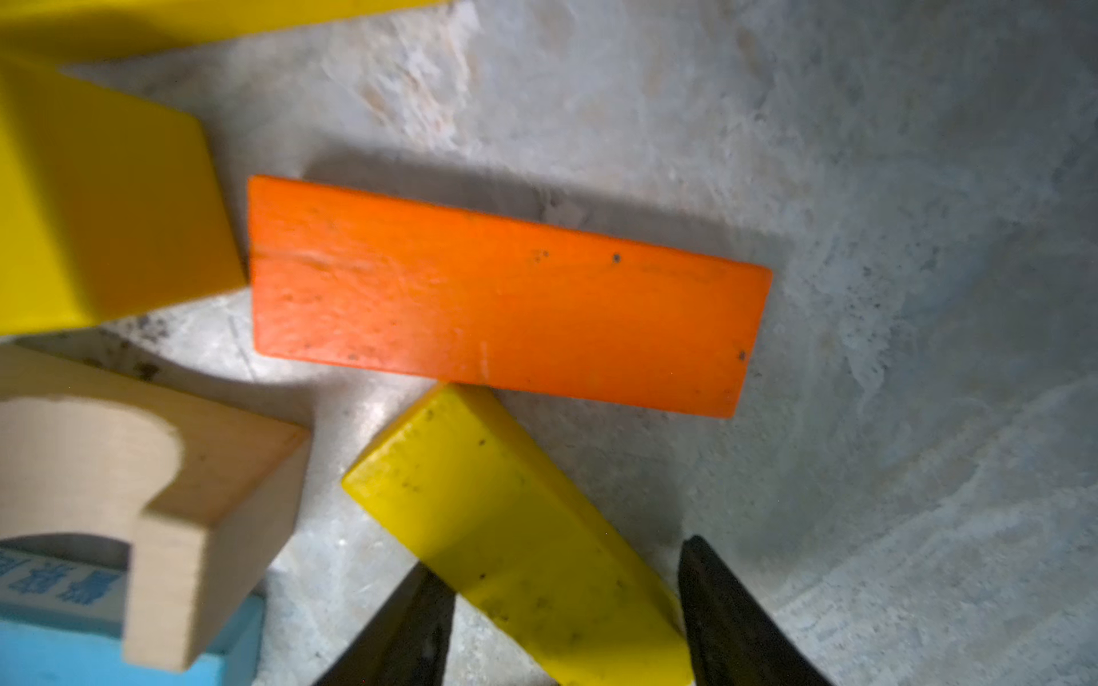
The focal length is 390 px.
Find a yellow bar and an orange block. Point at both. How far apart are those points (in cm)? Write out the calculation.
Yellow bar: at (135, 30), depth: about 5.9 cm
Orange block: at (390, 284), depth: about 6.5 cm
Gap in the image plane: about 5.0 cm
Depth gap = 6.5 - 5.9 = 0.6 cm
Straight-line distance = sqrt(gap in the image plane^2 + depth gap^2) = sqrt(5.0^2 + 0.6^2) = 5.0 cm
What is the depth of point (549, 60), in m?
0.070
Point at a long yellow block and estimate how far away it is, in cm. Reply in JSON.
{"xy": [455, 479], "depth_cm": 7.5}
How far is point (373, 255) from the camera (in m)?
0.064
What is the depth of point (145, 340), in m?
0.078
